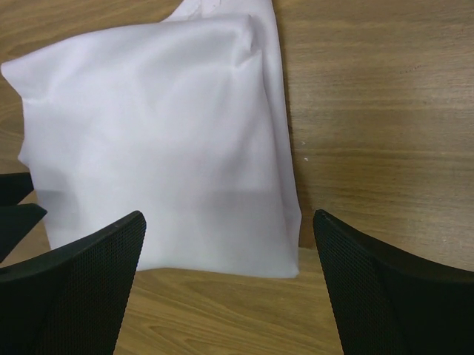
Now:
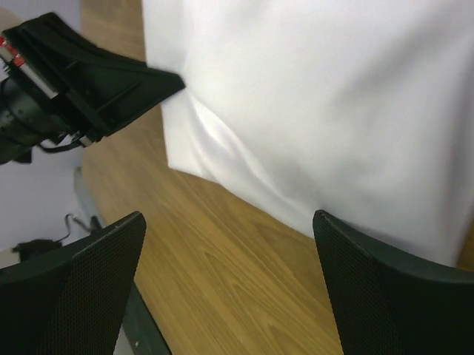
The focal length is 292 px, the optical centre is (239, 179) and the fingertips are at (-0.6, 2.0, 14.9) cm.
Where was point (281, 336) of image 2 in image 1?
out of view
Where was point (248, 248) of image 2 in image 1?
[185, 304]
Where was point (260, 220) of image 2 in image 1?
[187, 279]
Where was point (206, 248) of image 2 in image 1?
[149, 323]
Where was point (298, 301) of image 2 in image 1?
[237, 324]
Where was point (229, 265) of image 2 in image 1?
[174, 326]
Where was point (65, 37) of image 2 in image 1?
out of view
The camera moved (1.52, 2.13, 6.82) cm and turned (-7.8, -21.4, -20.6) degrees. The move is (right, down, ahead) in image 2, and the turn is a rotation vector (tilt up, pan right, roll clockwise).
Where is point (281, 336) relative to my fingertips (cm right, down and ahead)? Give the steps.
Same point in image 1: out of view, so can't triangulate
Estimated depth ≈ 20.5 cm
Right of the camera ≈ 3.0 cm
Down from the camera ≈ 11.2 cm
From the fingertips = (right, down, depth) - fingertips = (3.0, 11.2, 20.5) - (-0.6, 2.0, 14.9) = (3.6, 9.2, 5.6) cm
Would the fingertips close on that exact spot? no
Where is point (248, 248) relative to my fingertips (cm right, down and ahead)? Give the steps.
Same point in image 1: (185, 304)
Lens distortion: small, but the shift is too small to rely on once the turn is undone
Estimated depth ≈ 22.4 cm
Right of the camera = (x - centre x) × depth / focal length = (248 - 239) × 22.4 / 292 = 0.7 cm
Down from the camera = (y - centre y) × depth / focal length = (248 - 179) × 22.4 / 292 = 5.3 cm
From the fingertips = (right, down, depth) - fingertips = (0.7, 5.3, 22.4) - (-0.6, 2.0, 14.9) = (1.3, 3.3, 7.5) cm
Would the fingertips close on that exact spot? no
